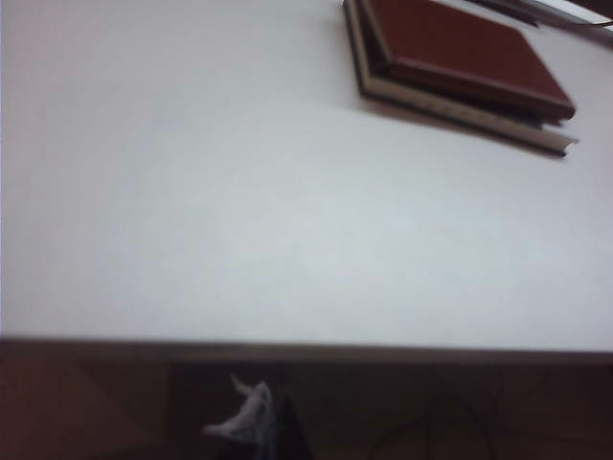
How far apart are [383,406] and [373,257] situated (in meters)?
0.867

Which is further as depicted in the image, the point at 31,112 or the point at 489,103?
the point at 489,103

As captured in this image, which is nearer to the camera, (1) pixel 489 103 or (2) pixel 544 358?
(2) pixel 544 358

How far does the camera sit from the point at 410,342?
25.2 cm

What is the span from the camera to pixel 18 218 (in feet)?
0.694

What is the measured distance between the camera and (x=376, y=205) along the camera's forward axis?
314 mm

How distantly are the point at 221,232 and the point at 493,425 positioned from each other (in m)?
1.123

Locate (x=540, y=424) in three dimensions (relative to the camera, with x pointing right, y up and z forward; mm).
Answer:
(608, -519, 1175)

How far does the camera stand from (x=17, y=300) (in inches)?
7.45

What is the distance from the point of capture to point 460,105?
0.412m

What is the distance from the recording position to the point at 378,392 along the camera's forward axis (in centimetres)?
105.8

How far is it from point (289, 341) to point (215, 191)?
0.104 meters

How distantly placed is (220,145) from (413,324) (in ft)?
0.557

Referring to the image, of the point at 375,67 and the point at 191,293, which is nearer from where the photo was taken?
the point at 191,293

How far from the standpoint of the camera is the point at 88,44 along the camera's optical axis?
0.305 metres

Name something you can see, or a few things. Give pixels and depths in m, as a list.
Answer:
- black book (459,109): 0.415 m
- red book (468,52): 0.431 m

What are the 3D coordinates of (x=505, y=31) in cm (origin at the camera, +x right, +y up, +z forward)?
(22.1, 23.2, 50.6)

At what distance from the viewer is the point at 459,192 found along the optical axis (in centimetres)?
36.1
